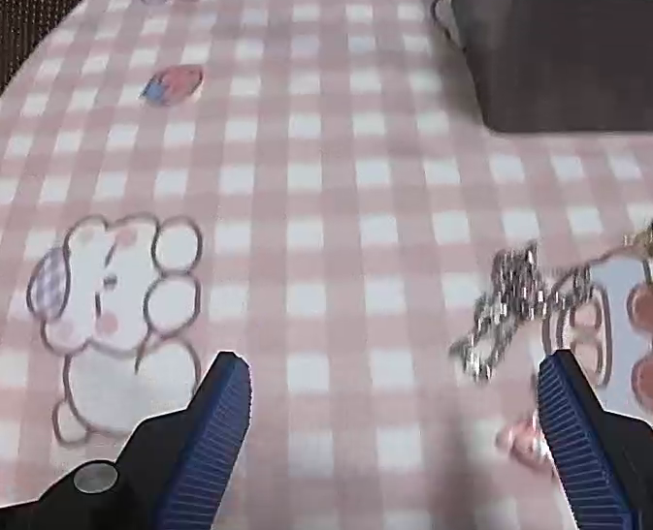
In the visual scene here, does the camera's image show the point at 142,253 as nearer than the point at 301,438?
No

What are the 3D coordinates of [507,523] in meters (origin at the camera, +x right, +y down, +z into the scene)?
(0.047, 0.072, 0.149)

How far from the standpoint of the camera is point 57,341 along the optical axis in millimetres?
182

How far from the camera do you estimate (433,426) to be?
165 mm

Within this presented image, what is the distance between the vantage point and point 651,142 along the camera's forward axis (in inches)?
8.46

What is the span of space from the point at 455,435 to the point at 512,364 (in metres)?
0.028

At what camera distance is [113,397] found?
172mm

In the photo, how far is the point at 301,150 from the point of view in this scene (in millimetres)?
218

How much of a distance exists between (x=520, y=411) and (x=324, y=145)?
0.384 ft

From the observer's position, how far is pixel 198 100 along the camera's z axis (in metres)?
0.234

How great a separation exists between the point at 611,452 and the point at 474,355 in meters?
0.092

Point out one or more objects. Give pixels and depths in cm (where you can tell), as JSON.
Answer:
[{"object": "tin", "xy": [629, 17], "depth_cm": 16.6}, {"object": "silver chain", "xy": [508, 304]}, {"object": "tabletop", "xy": [319, 165], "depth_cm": 21.4}]

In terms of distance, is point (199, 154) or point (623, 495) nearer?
point (623, 495)

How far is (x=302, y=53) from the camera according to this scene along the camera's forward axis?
0.246 m

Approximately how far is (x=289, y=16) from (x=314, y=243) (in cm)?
12.5

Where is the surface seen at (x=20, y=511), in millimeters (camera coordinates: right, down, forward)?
(-48, 39, 80)

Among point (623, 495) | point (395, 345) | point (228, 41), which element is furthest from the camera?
point (228, 41)

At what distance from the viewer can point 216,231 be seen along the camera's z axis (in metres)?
0.201
